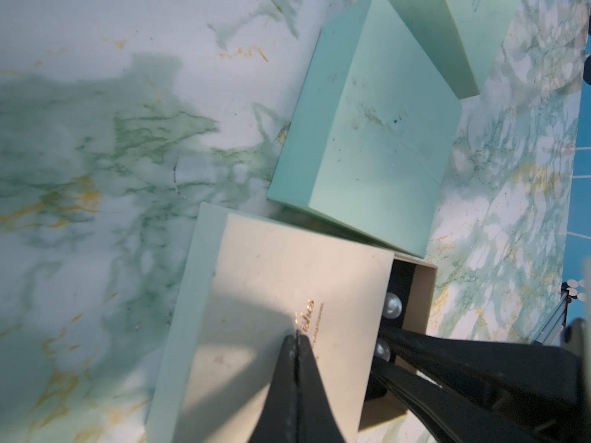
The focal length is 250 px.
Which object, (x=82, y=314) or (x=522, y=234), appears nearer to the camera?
(x=82, y=314)

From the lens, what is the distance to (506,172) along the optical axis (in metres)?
0.306

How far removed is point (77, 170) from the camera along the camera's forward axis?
0.081 meters

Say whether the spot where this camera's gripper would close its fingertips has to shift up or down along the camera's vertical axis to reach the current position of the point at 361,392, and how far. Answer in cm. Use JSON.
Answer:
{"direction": "down", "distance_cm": 3.3}

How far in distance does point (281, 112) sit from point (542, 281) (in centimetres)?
57.8

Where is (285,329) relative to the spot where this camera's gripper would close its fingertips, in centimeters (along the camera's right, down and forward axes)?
(-0.1, -0.8, 0.0)

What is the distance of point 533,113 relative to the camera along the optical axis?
0.341 m

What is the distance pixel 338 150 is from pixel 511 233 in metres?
0.361

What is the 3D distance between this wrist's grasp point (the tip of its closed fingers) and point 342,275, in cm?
3.7

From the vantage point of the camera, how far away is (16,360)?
0.258 ft

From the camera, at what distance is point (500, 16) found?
171 mm

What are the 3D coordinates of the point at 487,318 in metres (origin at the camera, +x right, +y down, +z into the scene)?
(0.236, 0.111, 0.320)

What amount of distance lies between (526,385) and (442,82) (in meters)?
0.138

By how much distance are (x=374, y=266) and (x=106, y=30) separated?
0.453ft

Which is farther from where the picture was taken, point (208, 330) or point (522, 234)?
point (522, 234)

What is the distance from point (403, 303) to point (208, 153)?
0.482 ft

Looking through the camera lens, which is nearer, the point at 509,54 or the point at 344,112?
the point at 344,112

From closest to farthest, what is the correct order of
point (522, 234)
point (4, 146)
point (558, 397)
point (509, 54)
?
point (4, 146) < point (558, 397) < point (509, 54) < point (522, 234)

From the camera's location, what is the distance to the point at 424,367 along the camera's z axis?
0.143 m

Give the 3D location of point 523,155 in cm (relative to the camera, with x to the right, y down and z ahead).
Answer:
(29.9, -8.2, 33.4)

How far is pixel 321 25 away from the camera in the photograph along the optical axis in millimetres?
129

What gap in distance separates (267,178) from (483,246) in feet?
0.930

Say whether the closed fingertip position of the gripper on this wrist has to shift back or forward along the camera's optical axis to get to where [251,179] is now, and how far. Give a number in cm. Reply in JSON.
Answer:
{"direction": "forward", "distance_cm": 2.0}

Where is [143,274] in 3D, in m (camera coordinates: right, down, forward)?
(-0.060, 0.019, 0.096)

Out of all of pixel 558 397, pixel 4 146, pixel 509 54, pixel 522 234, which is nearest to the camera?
pixel 4 146

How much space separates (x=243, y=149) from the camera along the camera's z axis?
0.113 meters

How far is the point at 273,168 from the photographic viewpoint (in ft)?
0.402
